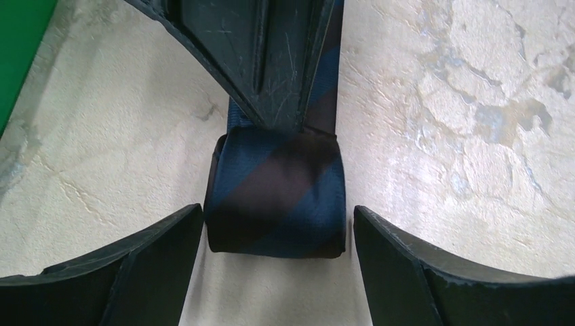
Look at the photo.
Would you say the green compartment organizer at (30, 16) is less than 300 millimetres from the gripper's fingertips? Return a boolean.
true
